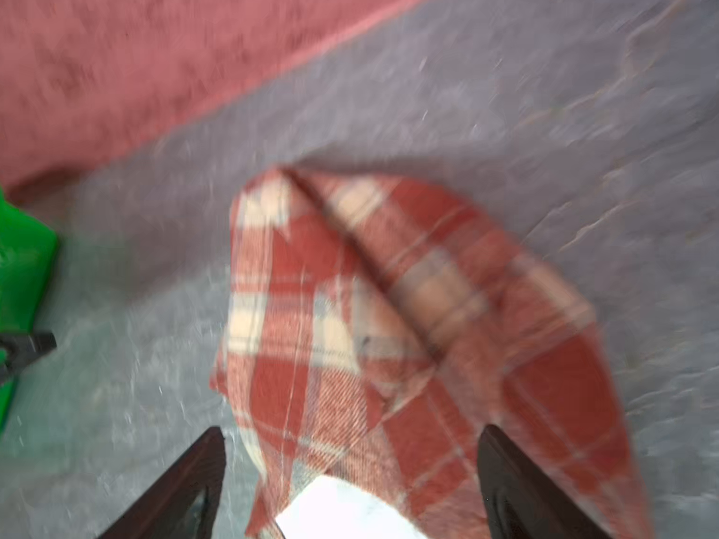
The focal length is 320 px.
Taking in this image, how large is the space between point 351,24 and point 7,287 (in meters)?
0.573

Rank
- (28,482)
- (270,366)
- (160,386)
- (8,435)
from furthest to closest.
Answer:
(8,435), (28,482), (160,386), (270,366)

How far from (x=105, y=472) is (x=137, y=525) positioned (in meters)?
0.382

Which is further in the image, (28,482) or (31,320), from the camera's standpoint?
(31,320)

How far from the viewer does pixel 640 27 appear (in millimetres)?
252

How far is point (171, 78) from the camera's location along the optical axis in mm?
426

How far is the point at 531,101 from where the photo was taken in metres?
0.269

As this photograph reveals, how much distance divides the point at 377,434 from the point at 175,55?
0.476 metres

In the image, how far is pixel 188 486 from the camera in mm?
74

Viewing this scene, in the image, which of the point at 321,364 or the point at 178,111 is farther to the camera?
the point at 178,111

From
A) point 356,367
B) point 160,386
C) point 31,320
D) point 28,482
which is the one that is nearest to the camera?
point 356,367

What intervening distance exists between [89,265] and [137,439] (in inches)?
10.82

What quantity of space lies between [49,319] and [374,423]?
545mm

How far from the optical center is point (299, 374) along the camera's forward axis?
0.652ft

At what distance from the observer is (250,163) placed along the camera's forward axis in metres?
0.382

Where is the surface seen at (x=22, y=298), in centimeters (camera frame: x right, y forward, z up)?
(-49.2, 44.3, -3.9)

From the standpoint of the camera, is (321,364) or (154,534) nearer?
(154,534)

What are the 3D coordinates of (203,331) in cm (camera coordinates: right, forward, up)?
(-16.6, 33.3, -6.2)

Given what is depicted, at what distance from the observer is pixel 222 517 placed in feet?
0.869

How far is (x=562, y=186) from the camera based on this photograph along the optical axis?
241mm

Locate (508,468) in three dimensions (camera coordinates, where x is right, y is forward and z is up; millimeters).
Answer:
(35, 77, -44)

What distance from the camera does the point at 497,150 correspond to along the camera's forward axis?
0.878ft

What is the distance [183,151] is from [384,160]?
0.315 metres
